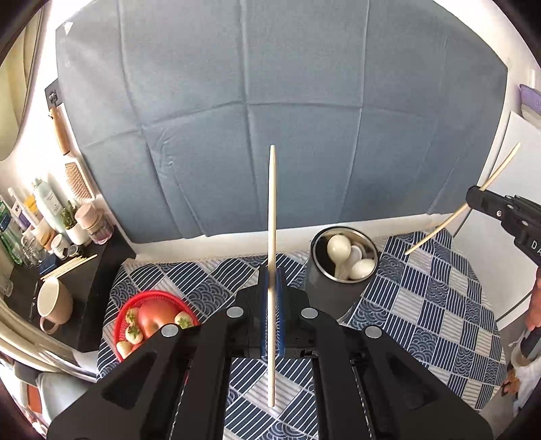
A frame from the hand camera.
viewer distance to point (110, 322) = 13 inches
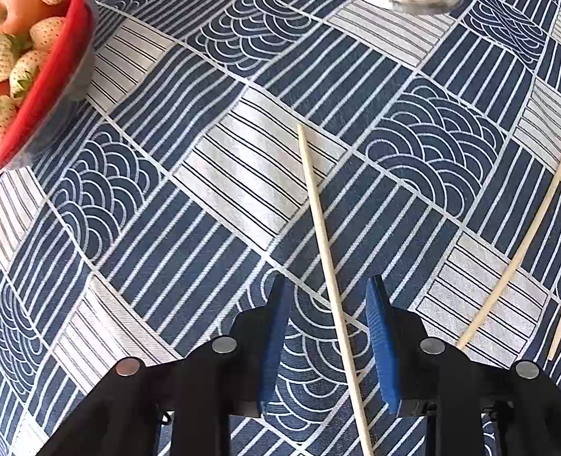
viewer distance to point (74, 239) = 7 inches
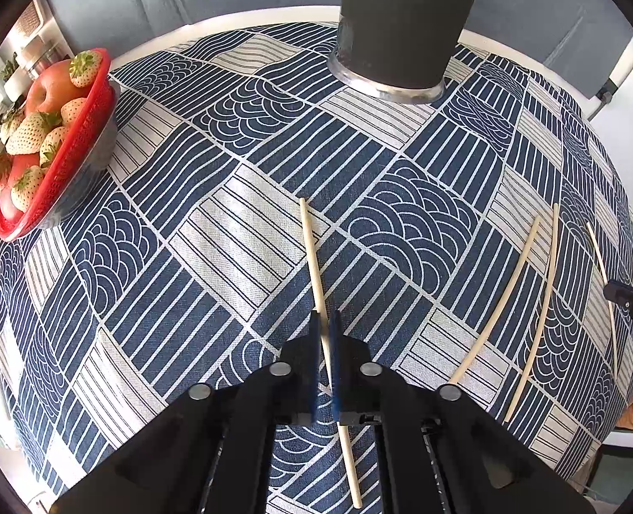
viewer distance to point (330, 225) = 6 inches
